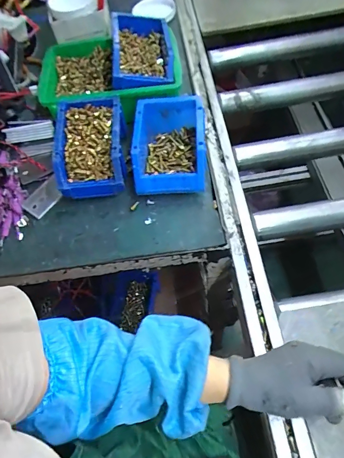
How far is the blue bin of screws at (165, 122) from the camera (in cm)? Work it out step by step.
Endpoints: (170, 97), (169, 193)
Actual size ≈ 15.7 cm
Size in pixels = sqrt((170 - 169)^2 + (193 - 97)^2) = 96 px
Focal length ≈ 340 px
Distance = focal length * actual size / size in pixels = 340 * 15.7 / 96 = 55.6 cm
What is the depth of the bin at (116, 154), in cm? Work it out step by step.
Endpoints: (88, 100), (88, 198)
Actual size ≈ 16.2 cm
Size in pixels = 198 - 100 = 98 px
Distance = focal length * actual size / size in pixels = 340 * 16.2 / 98 = 56.2 cm
